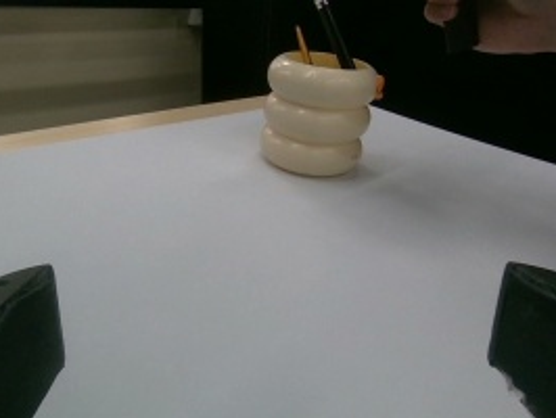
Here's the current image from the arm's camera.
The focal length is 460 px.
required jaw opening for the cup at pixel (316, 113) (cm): 10
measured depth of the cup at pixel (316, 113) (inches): 16
